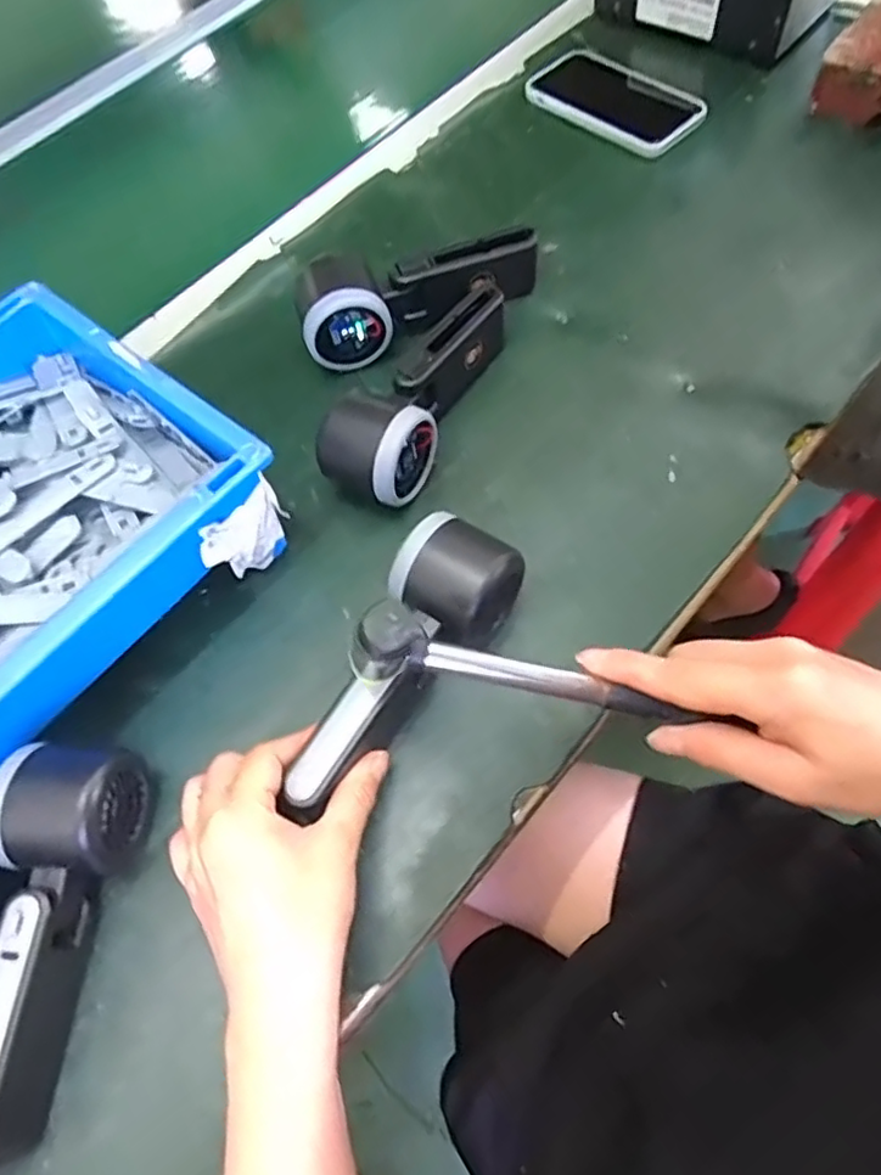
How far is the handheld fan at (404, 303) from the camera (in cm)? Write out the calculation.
Edges: (299, 320), (534, 286)
Physical size parallel to the image plane ≈ 16.1 cm
Size in the image = √((534 − 299)² + (320 − 286)²) = 237 px
Focal length ≈ 720 px
Depth = focal length × physical size / size in the image = 720 × 16.1 / 237 = 48.9 cm
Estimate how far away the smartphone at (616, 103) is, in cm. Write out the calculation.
Edges: (538, 71), (688, 135)
Physical size parallel to the image plane ≈ 13.5 cm
Size in the image = √((688 − 538)² + (135 − 71)²) = 163 px
Depth = focal length × physical size / size in the image = 720 × 13.5 / 163 = 59.6 cm
